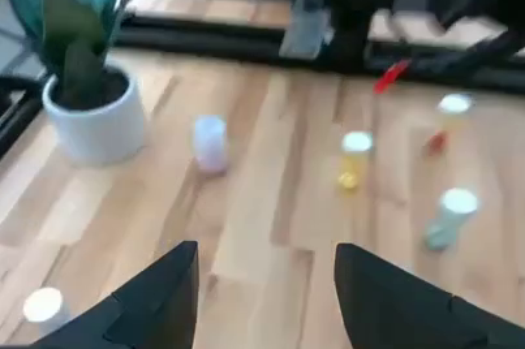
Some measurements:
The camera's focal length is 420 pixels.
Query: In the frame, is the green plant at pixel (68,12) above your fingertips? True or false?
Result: True.
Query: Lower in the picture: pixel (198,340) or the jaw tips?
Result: Pixel (198,340).
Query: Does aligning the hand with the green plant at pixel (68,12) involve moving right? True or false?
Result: False.
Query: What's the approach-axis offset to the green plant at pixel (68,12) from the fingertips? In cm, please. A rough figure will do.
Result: ~25 centimetres.
